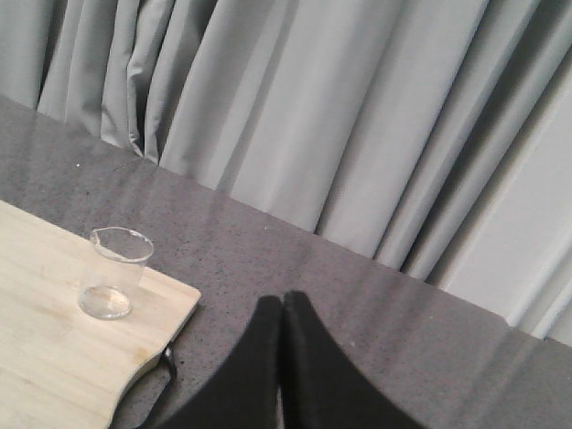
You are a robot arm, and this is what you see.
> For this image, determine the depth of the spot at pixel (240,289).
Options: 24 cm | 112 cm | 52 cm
52 cm
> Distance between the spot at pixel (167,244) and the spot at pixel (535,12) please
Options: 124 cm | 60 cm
60 cm
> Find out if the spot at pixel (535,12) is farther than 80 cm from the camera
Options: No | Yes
No
